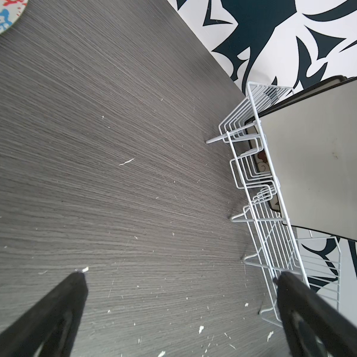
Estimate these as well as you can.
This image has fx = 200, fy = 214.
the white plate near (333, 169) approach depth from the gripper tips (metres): 0.205
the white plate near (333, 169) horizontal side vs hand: right
